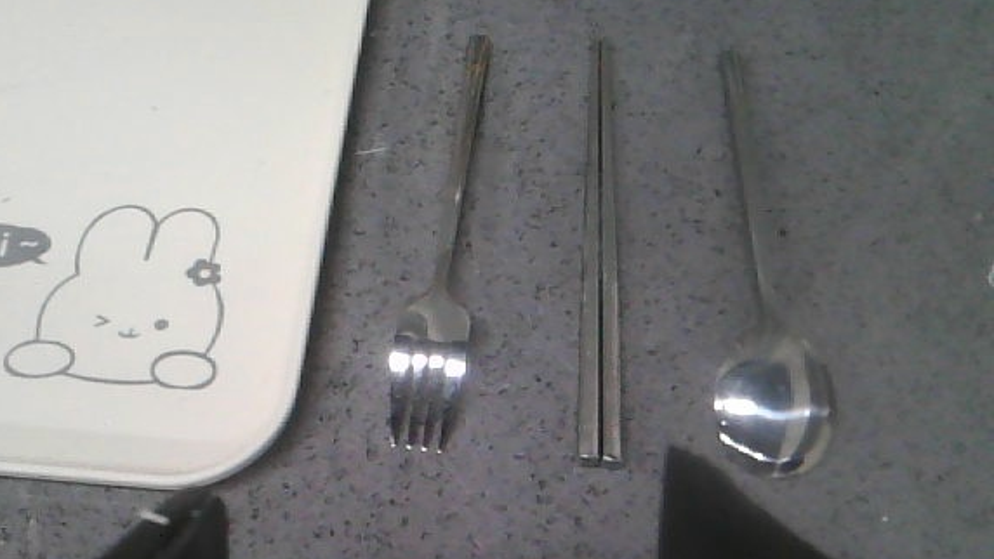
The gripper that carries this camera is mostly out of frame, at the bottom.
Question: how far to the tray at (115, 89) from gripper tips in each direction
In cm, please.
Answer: Left: 13.0 cm, up: 3.3 cm, forward: 24.9 cm.

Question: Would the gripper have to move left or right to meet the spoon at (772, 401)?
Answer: Right.

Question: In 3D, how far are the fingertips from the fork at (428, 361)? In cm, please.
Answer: Approx. 16.4 cm.

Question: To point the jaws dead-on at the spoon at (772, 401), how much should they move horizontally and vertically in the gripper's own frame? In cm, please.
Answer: Right: 10.4 cm, down: 5.3 cm.

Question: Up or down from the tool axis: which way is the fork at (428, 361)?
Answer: Down.

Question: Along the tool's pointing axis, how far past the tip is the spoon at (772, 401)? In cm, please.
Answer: Approx. 14.9 cm.

